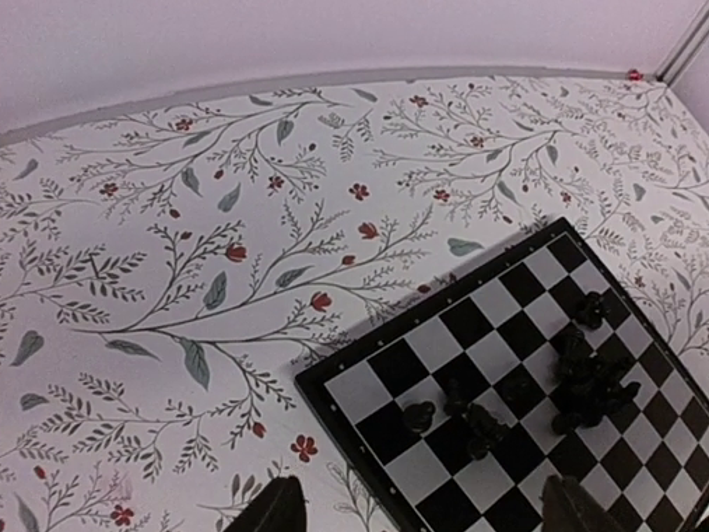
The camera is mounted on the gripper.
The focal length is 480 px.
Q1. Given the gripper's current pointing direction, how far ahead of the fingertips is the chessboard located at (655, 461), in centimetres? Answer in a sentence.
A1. To be level with the chessboard located at (655, 461), the gripper must still advance 16.3 centimetres.

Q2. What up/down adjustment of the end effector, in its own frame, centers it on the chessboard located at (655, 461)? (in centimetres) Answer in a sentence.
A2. The up/down offset of the chessboard located at (655, 461) from the tool axis, in the gripper's own frame, is 19.6 centimetres down.

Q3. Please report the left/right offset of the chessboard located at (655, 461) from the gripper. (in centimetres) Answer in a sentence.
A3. The sideways correction needed to align the end effector with the chessboard located at (655, 461) is 18.3 centimetres to the right.

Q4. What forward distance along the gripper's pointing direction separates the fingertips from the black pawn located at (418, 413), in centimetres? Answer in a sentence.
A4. For the fingertips to be even with the black pawn located at (418, 413), the arm must advance 15.9 centimetres.

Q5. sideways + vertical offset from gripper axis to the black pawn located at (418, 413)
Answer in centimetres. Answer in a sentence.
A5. To center the black pawn located at (418, 413) on the tool axis, the gripper moves 0.3 centimetres to the left and 12.6 centimetres down.

